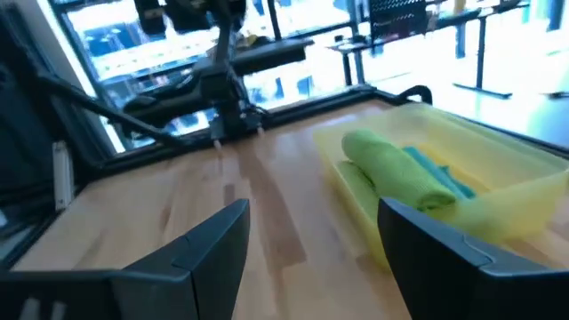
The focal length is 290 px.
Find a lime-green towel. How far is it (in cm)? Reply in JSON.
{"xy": [404, 182], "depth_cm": 27.5}
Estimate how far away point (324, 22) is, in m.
2.884
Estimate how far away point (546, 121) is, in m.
2.005
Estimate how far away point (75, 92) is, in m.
0.570
